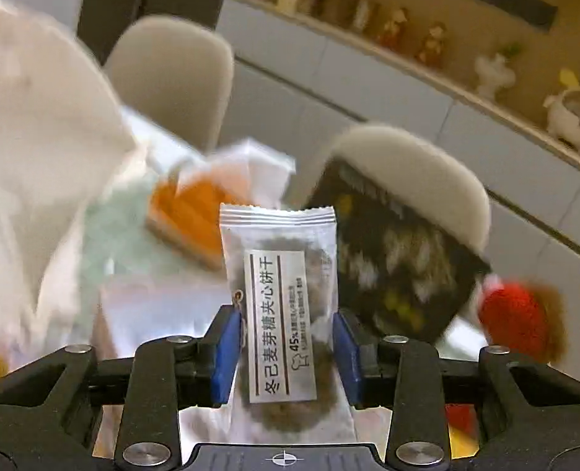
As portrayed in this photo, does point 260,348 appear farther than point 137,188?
No

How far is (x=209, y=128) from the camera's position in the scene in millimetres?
1134

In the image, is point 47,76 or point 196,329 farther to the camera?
point 47,76

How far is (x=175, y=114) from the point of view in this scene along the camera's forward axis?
1.148 m

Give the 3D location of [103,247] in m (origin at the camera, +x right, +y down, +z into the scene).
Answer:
(-0.222, 0.016, 0.523)

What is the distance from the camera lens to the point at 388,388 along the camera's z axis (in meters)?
0.100

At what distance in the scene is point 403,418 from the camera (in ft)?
0.238

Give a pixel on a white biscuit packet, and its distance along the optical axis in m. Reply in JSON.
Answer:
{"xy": [279, 294], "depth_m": 0.153}

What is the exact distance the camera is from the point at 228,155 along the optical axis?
1.729ft

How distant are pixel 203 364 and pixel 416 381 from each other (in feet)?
0.154

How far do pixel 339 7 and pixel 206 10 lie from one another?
18.62 inches

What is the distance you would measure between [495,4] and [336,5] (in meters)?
0.529

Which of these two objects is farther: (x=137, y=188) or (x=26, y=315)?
(x=137, y=188)

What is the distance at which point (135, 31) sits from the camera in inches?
44.34

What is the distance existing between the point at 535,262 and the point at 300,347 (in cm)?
120.6

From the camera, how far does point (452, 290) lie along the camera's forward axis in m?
0.493

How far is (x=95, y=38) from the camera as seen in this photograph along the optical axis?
72.14 inches

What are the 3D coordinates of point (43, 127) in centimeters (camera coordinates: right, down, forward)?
(-37.6, -16.0, 62.2)
